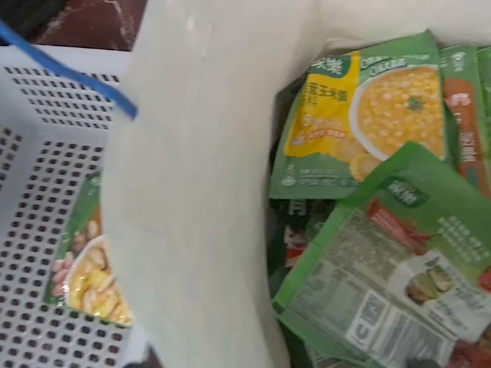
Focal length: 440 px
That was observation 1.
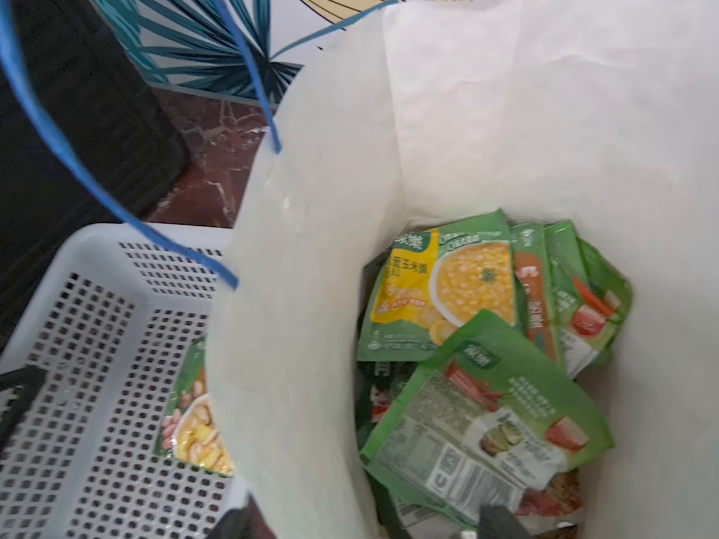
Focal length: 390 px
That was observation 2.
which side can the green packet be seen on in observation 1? Right
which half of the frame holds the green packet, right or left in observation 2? Right
